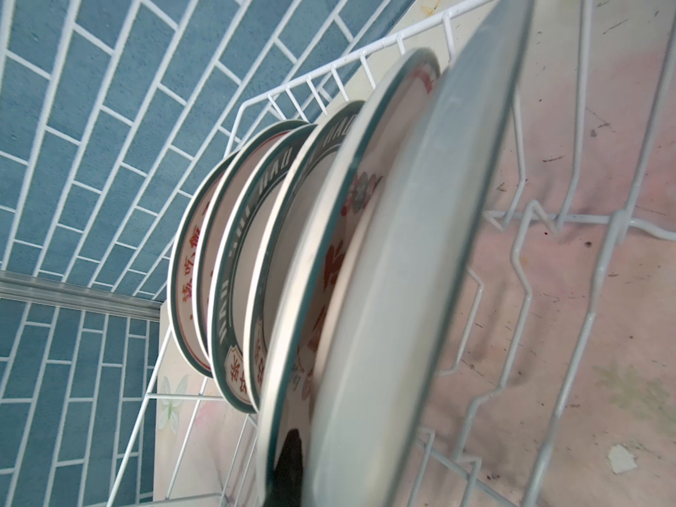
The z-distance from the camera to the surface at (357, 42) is 385 mm.
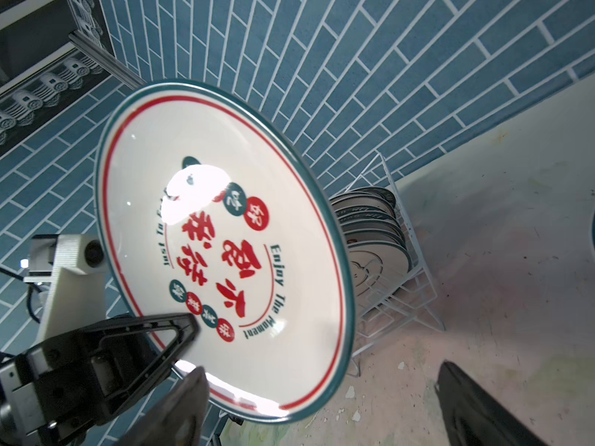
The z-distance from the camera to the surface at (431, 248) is 389 mm.
